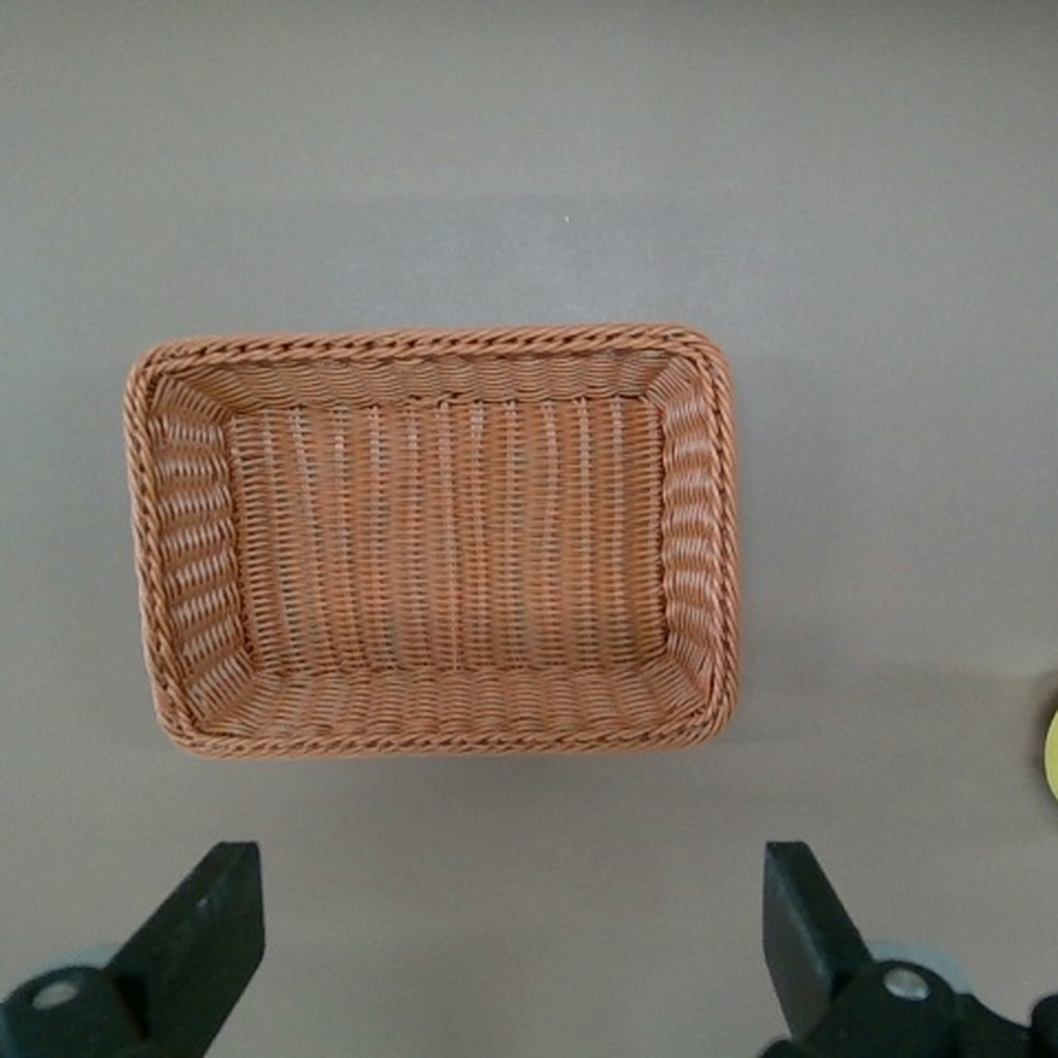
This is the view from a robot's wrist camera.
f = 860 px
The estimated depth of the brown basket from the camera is 21.7 inches.
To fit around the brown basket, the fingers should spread 9.5 inches.
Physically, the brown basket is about 13.4 inches in length.
